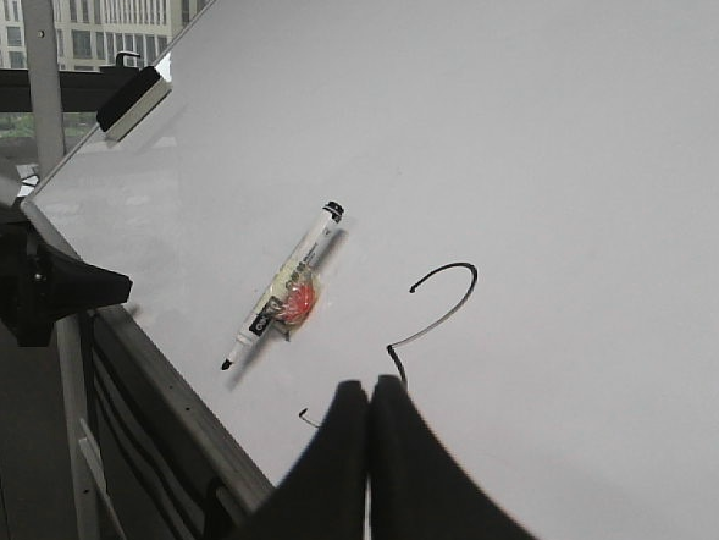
Prompt: I'd like to know how much farther the black-and-white eraser @ column 132, row 100 is than the spot at pixel column 272, row 230 from where the camera is. Measure in m. A rough figure will do. Number only.
Response: 0.32

Prompt: Which is closer to the camera if you compare the spot at pixel column 409, row 268 and the spot at pixel column 548, row 466?
Response: spot at pixel column 548, row 466

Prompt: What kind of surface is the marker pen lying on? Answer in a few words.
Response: A smooth white board

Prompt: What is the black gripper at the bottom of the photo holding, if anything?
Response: The gripper at the bottom does not appear to be holding anything.

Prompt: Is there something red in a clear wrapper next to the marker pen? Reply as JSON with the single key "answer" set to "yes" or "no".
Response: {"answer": "yes"}

Prompt: Is the spot at pixel column 620, row 211 nearer to the camera than the spot at pixel column 451, row 539, or the other way round?
Response: spot at pixel column 451, row 539

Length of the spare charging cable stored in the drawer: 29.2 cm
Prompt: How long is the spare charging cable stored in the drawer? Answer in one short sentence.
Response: The spare charging cable is 29.2 cm long.

